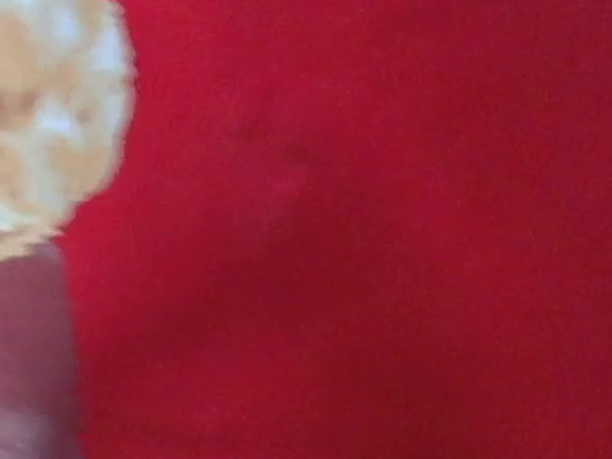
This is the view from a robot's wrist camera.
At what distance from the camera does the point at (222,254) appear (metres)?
Around 0.097 m

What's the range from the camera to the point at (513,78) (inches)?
Around 3.6 in

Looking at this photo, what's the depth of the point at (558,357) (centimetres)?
Around 9.2 cm

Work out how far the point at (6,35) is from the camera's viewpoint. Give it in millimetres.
Around 98 mm

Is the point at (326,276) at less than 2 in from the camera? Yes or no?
No

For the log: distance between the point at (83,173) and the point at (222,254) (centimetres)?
Around 2.3 cm

